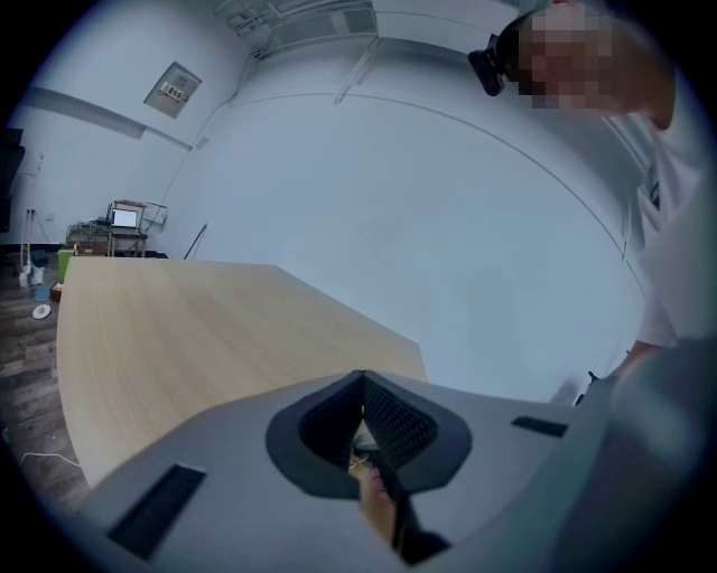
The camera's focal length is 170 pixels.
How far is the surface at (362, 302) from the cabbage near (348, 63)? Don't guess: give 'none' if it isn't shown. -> none
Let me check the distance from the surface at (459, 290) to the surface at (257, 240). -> The segment joining the surface at (459, 290) and the surface at (257, 240) has a length of 1306mm.
